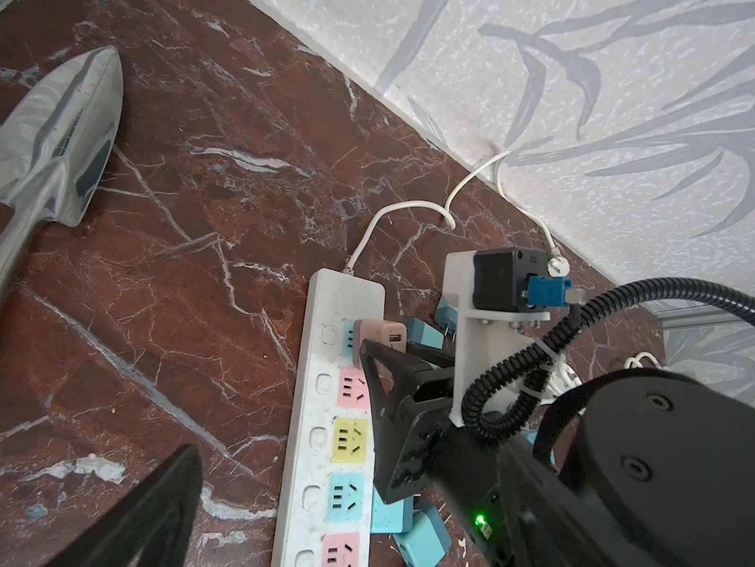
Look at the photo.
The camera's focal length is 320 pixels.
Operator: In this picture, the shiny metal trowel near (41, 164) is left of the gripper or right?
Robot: left
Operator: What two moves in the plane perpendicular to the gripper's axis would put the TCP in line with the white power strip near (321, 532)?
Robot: left by 23 millimetres / down by 201 millimetres
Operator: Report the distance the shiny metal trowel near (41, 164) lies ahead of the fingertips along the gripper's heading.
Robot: 191 millimetres
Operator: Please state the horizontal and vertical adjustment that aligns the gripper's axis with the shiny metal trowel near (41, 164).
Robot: left by 235 millimetres / up by 54 millimetres
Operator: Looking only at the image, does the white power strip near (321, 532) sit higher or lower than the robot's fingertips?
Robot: lower
